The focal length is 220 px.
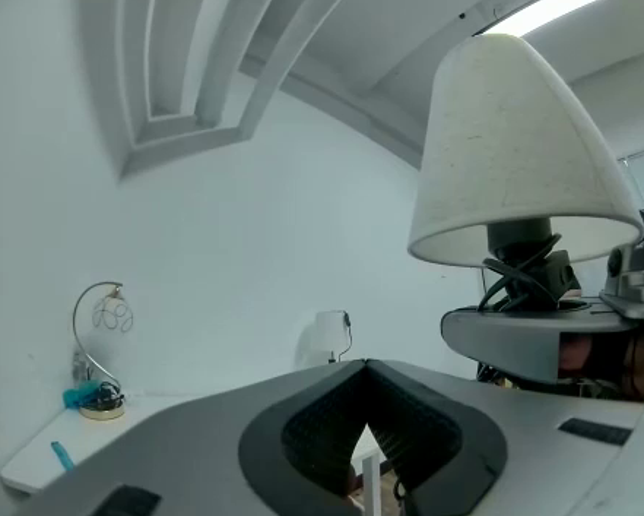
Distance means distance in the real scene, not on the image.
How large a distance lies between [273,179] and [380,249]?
83.8 cm

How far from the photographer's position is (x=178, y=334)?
84.0cm

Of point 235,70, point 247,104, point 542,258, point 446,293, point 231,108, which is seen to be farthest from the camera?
point 446,293

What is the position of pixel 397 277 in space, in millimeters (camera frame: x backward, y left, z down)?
(-1551, -554, 145)

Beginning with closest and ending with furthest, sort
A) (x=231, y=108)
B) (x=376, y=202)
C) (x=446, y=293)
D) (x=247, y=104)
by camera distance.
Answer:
(x=247, y=104)
(x=231, y=108)
(x=376, y=202)
(x=446, y=293)

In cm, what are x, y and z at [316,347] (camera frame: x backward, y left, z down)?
(-97.7, 3.5, 40.3)

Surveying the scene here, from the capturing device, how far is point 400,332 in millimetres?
1456

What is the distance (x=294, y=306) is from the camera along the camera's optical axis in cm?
111.6

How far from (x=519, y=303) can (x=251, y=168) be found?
4.090 ft

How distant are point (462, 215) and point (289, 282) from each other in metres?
1.078

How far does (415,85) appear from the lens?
1.954m

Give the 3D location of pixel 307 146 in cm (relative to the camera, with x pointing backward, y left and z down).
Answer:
(-134.5, 11.4, -71.1)

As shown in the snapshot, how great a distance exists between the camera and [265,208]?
1136 mm

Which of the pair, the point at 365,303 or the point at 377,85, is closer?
the point at 365,303

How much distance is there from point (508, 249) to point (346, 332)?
0.925m

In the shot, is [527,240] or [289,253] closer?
[527,240]

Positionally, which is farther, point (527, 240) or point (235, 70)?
point (235, 70)

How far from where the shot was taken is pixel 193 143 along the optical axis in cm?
98.8

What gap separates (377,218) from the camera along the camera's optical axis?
155.6cm

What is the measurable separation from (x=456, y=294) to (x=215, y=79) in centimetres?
248.5

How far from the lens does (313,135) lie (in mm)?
1388

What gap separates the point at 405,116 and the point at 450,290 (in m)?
2.226

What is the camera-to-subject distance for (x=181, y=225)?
0.922 m
